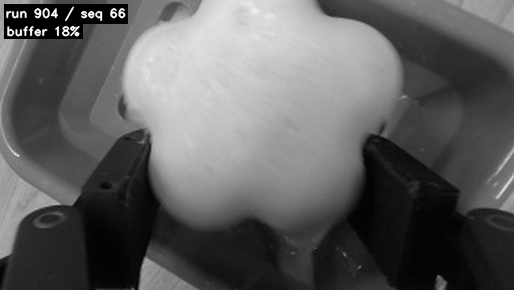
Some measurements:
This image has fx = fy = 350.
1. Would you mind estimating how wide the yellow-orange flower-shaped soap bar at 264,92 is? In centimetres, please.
roughly 6.1 cm
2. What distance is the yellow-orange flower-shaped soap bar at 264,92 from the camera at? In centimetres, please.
roughly 7.3 cm
